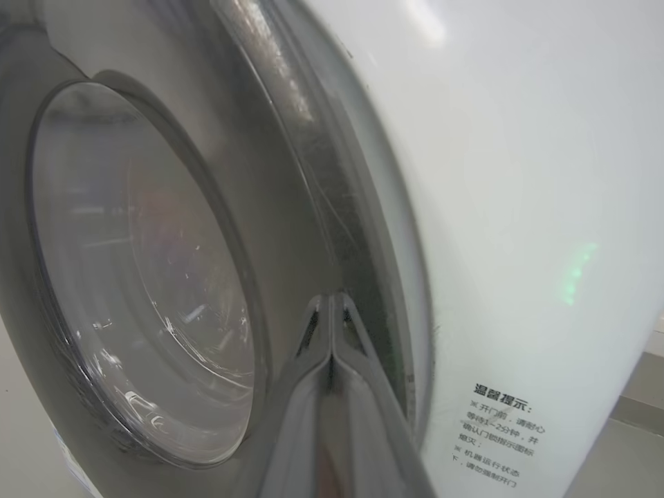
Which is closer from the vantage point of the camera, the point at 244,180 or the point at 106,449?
the point at 244,180

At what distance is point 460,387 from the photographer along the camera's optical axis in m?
0.140

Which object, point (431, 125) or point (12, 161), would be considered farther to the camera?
point (12, 161)

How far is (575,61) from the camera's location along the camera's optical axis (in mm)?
96

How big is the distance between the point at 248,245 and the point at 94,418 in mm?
340

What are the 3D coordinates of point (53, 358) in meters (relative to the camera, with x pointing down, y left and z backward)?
(0.112, 0.283, -0.324)

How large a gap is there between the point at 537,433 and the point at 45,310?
40.7cm

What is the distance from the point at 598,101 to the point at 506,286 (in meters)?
0.062

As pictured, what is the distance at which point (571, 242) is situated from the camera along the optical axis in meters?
0.106

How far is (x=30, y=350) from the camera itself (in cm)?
32.1

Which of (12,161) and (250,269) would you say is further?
(12,161)

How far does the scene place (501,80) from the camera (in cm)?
10.6

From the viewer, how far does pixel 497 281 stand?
4.74 inches

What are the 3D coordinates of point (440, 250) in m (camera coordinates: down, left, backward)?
(0.001, -0.041, -0.130)

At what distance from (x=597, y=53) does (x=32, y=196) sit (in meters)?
0.380

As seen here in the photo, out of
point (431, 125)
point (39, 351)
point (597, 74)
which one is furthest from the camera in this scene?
point (39, 351)

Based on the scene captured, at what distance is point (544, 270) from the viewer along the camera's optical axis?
11.1 centimetres

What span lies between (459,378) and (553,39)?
0.122 m

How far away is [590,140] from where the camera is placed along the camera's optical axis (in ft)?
0.327

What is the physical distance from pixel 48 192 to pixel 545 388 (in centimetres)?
36.7

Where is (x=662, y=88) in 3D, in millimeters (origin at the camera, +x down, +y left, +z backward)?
(-43, -89, -89)

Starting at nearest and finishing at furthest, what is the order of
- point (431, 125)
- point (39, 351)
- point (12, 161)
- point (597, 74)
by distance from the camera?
1. point (597, 74)
2. point (431, 125)
3. point (12, 161)
4. point (39, 351)

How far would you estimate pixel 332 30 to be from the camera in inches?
4.97
